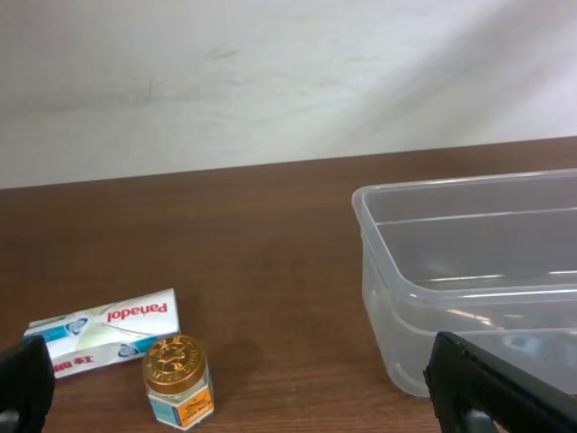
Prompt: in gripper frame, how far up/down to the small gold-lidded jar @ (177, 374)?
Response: Down 116 mm

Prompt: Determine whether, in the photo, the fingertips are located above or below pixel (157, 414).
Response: Above

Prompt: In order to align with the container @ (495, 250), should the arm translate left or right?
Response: Right

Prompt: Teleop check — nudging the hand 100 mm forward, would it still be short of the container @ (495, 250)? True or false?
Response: True

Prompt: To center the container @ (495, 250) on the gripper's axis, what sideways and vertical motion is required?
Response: Right 211 mm, then down 96 mm

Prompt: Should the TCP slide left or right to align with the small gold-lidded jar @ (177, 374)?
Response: Left

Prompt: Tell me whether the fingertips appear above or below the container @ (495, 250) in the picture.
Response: Below

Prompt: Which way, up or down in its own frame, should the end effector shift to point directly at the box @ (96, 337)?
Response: Down

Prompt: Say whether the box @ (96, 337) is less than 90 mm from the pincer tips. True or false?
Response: False

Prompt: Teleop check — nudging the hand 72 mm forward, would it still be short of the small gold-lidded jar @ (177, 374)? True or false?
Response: True

